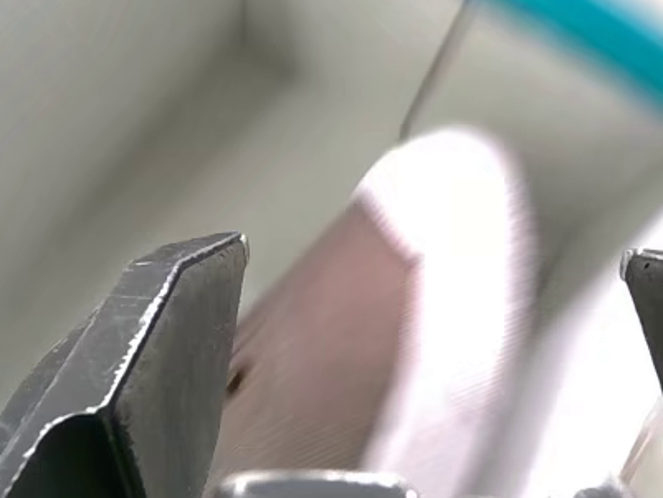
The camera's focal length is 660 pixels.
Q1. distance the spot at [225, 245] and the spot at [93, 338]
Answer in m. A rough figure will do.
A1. 0.03 m

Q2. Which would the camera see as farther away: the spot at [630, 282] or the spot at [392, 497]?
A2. The spot at [630, 282]

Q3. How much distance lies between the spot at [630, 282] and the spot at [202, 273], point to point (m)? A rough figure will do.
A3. 0.06 m

